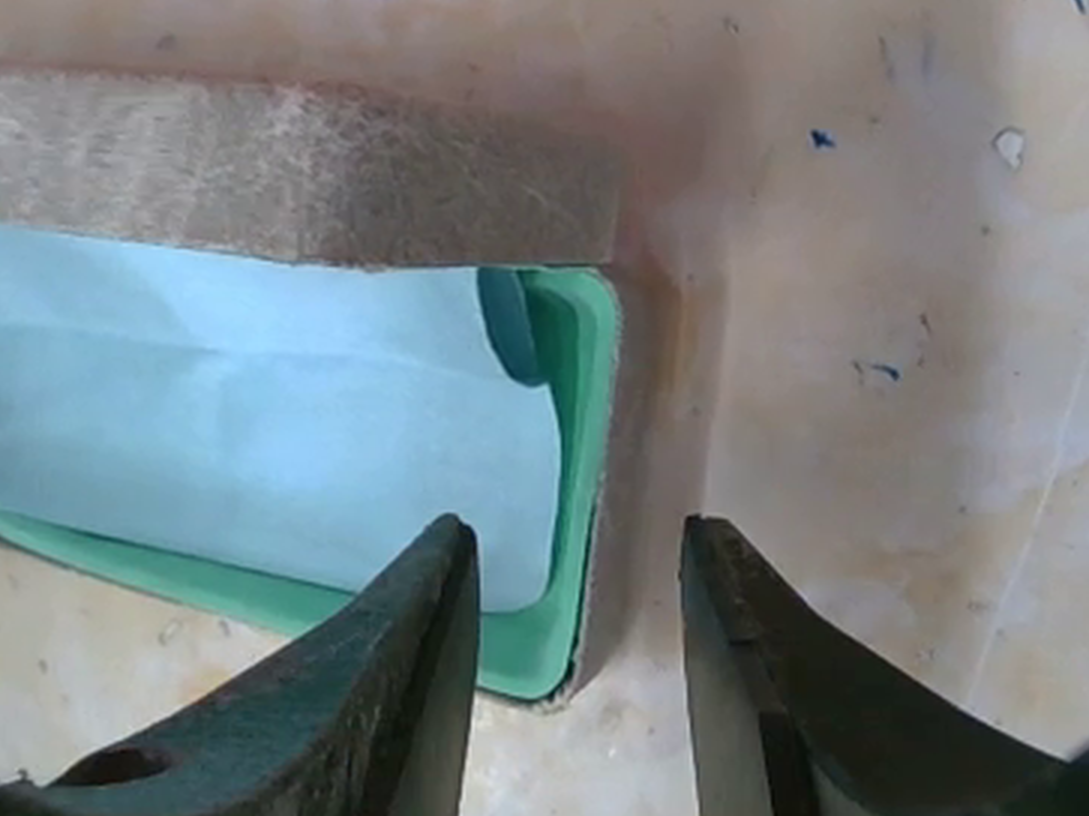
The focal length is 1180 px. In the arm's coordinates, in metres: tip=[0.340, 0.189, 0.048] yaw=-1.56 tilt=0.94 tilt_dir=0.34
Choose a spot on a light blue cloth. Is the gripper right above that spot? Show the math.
Light blue cloth: pixel (211, 406)
Where the gripper would land: (676, 511)
Error right in the picture ≈ -0.087 m
Error up in the picture ≈ 0.015 m
Picture right, in the arm's axes = (cos(yaw), sin(yaw)) = (cos(-1.56), sin(-1.56)) = (0.011, -1.000)
Picture up, in the arm's axes = (-sin(yaw), cos(yaw)) = (1.000, 0.011)
Move = error right × picture right + error up × picture up = -0.087 × (0.011, -1.000) + 0.015 × (1.000, 0.011) = (0.014, 0.087) m
Target = tip + move = (0.340, 0.189) + (0.014, 0.087) = (0.354, 0.276) m
Distance to move = √(0.014² + 0.087²) = 0.088 m
Lined up (within 0.02 m)? 0.088 ≥ 0.02, so no
